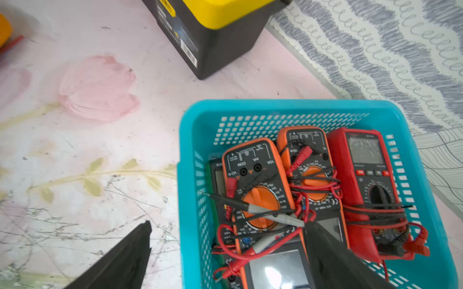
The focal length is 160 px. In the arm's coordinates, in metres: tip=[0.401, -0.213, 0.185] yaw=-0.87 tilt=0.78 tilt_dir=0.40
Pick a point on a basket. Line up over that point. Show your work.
Basket: at (275, 106)
Going straight down, the gripper lands at: (204, 210)
Error right in the picture ≈ 0.080 m
Error up in the picture ≈ 0.115 m
Picture right, in the arm's axes = (cos(yaw), sin(yaw)) = (cos(-0.87), sin(-0.87)) = (0.645, -0.764)
Picture up, in the arm's axes = (-sin(yaw), cos(yaw)) = (0.764, 0.645)
Move = error right × picture right + error up × picture up = 0.080 × (0.645, -0.764) + 0.115 × (0.764, 0.645) = (0.139, 0.013) m
Goal = tip + move = (0.401, -0.213) + (0.139, 0.013) = (0.540, -0.200) m
Distance to move = √(0.139² + 0.013²) = 0.140 m
Lined up before the move (within 0.02 m)? 0.140 ≥ 0.02, so no
